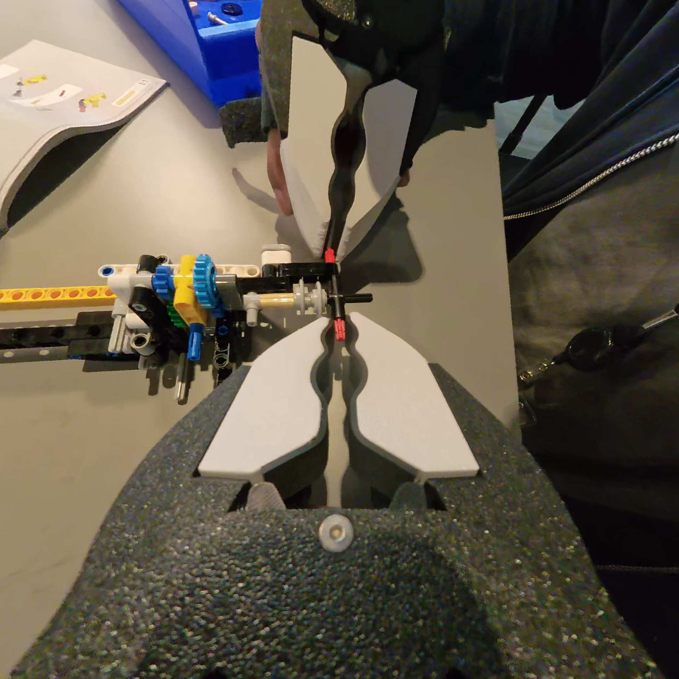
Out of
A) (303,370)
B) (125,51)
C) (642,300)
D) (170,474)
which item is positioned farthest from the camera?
(125,51)

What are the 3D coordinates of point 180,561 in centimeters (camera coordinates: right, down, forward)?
(-2.6, 3.6, 4.6)

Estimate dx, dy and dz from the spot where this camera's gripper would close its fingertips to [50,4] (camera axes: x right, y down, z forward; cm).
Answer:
(-29.2, -33.0, 14.5)

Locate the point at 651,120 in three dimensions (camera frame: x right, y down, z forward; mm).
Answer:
(203, -143, 186)

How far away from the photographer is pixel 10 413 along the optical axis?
138mm

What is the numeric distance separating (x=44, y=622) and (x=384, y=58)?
0.919 feet

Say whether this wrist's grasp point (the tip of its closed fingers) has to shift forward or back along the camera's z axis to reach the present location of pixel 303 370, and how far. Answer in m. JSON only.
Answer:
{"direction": "back", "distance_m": 0.051}

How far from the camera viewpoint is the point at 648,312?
171 millimetres

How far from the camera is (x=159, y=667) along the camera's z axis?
0.04 m

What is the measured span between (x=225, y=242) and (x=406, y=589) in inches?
8.02

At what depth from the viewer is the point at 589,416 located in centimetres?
19.3

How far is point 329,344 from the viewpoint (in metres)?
0.13

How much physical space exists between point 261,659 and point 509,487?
0.173 ft

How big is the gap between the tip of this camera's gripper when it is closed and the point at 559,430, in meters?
0.20

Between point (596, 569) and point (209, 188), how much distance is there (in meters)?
0.39

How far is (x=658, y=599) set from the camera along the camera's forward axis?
0.550ft

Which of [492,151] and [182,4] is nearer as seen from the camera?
[182,4]

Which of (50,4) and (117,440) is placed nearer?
(117,440)

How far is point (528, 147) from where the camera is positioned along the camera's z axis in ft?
3.83

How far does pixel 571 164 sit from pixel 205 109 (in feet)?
1.02

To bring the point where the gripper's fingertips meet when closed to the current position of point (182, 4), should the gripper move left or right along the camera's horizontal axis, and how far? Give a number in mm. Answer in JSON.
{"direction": "left", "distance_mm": 102}

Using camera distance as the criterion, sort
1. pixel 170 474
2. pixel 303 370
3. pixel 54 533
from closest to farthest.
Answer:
pixel 170 474 → pixel 303 370 → pixel 54 533

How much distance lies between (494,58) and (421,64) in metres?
0.19

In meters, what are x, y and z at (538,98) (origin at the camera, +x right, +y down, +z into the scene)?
(0.450, -0.545, 0.646)

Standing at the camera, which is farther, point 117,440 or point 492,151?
point 492,151

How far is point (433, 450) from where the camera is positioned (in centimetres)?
6.8

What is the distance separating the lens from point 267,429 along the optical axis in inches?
2.87
